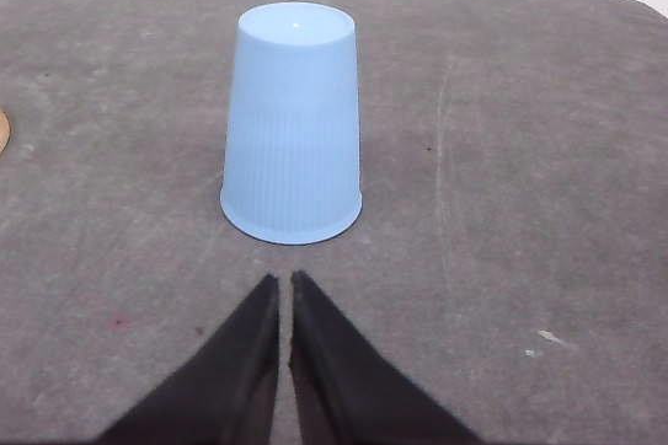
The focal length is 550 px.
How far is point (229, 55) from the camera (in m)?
0.50
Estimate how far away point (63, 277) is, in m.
0.27
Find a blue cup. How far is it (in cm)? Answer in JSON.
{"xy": [289, 192], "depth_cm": 28.2}
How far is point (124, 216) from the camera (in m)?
0.31
